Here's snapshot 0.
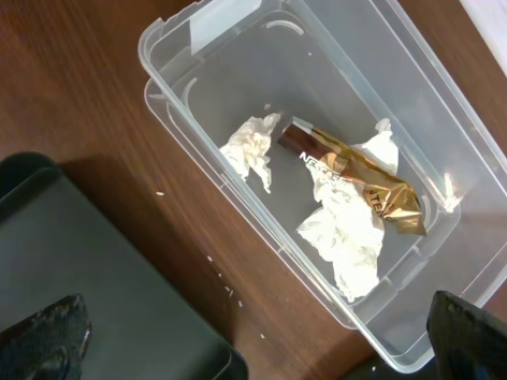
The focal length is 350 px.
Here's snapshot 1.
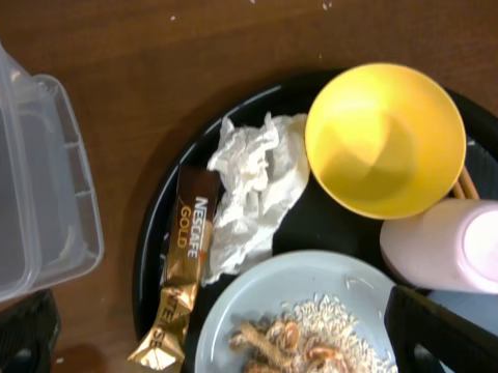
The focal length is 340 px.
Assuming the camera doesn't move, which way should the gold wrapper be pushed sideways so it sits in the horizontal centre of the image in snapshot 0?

left

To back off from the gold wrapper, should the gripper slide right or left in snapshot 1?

right

